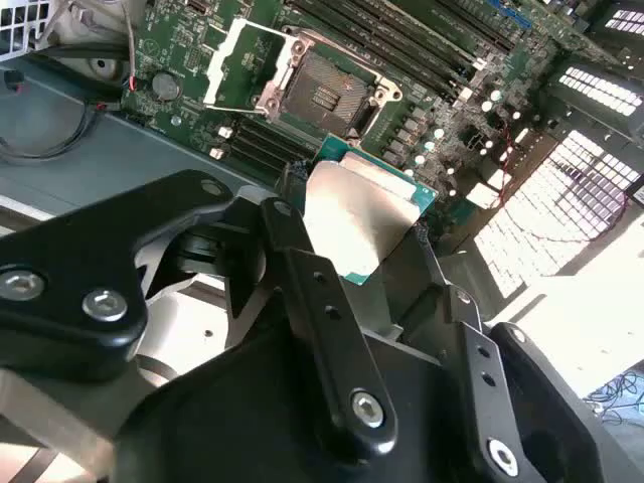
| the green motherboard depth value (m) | 0.31 |
